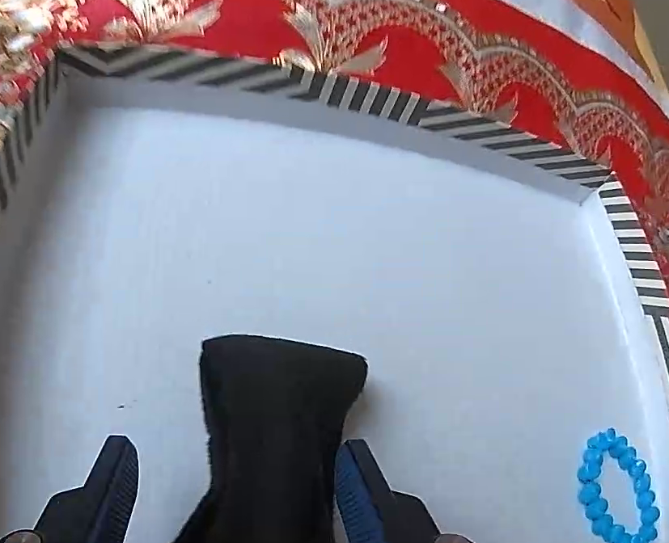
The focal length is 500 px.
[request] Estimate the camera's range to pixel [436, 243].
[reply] 23.8 centimeters
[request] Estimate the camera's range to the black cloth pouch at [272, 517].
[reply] 10.9 centimeters
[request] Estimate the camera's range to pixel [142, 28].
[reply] 25.9 centimeters
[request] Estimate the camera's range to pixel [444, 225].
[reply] 24.8 centimeters
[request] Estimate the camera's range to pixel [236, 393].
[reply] 13.4 centimeters
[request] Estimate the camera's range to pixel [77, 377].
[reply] 14.8 centimeters
